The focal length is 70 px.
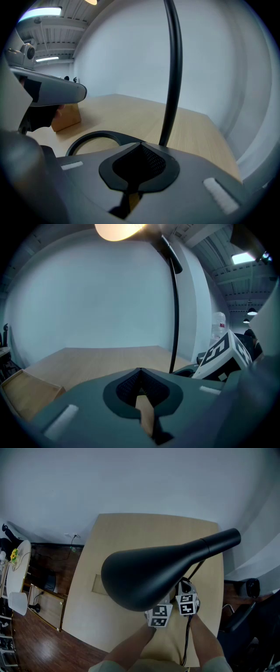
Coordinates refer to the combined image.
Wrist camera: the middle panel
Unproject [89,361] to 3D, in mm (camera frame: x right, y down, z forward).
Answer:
(-305, 156, 328)

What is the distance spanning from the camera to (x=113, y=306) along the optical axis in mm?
554

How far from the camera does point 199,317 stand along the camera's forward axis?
1.854ft

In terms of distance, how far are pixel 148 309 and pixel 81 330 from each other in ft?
2.27

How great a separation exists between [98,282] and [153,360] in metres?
0.84

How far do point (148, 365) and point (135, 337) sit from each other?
352 millimetres

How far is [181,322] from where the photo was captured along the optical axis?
734 mm

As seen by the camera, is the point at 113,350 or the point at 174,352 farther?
the point at 113,350

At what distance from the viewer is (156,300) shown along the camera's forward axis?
658mm

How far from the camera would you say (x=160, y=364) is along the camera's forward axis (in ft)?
1.11

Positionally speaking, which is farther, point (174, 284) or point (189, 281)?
point (189, 281)

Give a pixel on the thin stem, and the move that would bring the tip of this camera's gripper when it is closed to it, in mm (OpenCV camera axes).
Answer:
[176, 311], offset (81, -112, 36)

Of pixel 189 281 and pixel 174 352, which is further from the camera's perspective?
pixel 189 281

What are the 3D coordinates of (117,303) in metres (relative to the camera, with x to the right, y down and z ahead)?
(-0.215, -0.297, 0.558)

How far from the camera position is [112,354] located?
443 mm

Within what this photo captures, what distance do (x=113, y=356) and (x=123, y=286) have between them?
2.089 feet

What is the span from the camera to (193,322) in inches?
23.44

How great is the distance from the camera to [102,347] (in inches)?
22.47
